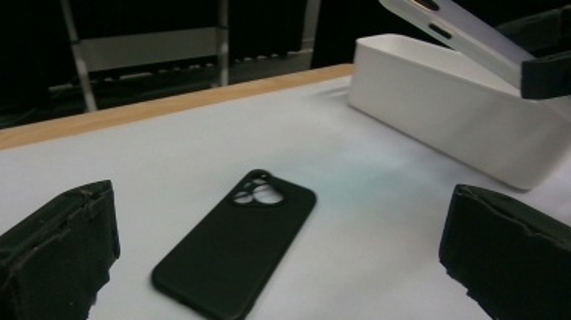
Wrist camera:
From this photo, how wide is the black phone case at (235, 243)?
1: 2.8 in 2: 0.7 in 3: 1.4 in 4: 5.7 in
Answer: 1: 2.8 in
Which one is closer to the lens, the black phone case at (235, 243) or the white rectangular tray at (449, 113), in this image?
1: the black phone case 2: the white rectangular tray
Answer: 1: the black phone case
